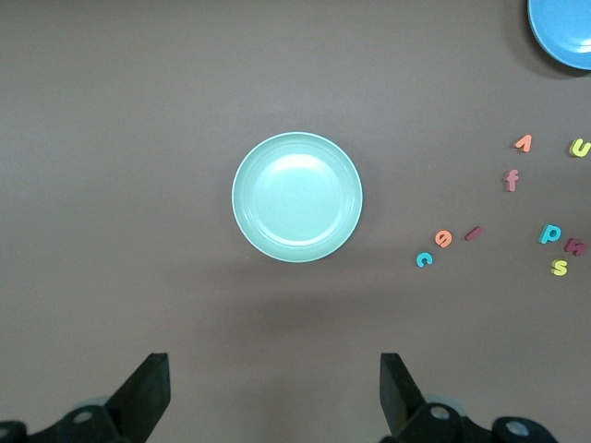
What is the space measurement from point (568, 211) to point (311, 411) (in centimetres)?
53.0

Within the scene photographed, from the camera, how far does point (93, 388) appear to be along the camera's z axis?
2.032 ft

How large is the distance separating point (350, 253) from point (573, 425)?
0.49 meters

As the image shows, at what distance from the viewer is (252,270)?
582 millimetres

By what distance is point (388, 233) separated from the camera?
56.8cm

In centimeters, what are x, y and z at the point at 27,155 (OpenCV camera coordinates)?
(-43.3, -11.2, 56.6)

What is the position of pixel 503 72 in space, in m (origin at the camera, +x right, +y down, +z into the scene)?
(0.307, -0.229, 0.530)

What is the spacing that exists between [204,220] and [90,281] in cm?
22.2

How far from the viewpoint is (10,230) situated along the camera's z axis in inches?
22.97

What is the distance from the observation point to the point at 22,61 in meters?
0.55

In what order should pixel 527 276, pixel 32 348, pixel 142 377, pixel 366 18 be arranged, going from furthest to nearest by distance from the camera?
pixel 32 348 > pixel 527 276 > pixel 366 18 > pixel 142 377

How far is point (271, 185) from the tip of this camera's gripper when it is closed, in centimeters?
41.3

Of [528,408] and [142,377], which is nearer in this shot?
[142,377]

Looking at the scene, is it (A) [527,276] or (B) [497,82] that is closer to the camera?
(B) [497,82]

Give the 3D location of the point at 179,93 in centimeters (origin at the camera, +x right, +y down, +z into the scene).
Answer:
(-18.2, -20.3, 54.6)

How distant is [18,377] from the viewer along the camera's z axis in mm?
620

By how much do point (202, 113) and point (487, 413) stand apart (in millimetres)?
686

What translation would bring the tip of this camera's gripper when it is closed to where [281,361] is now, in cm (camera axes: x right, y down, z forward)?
(-1.9, 16.7, 43.8)

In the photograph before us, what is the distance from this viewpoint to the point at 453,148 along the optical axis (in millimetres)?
548

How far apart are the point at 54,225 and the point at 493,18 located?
2.466 ft

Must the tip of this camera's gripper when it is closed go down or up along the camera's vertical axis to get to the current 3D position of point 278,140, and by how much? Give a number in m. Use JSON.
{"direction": "up", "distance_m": 0.189}

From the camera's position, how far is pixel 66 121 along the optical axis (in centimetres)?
55.7

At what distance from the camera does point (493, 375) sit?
596 millimetres

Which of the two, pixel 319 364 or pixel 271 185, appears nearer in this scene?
pixel 271 185

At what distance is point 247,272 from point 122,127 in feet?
0.99

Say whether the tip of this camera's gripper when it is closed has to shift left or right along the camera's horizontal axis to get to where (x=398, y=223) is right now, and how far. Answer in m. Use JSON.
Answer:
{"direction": "right", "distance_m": 0.169}

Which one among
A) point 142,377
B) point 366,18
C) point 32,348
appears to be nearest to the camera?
point 142,377
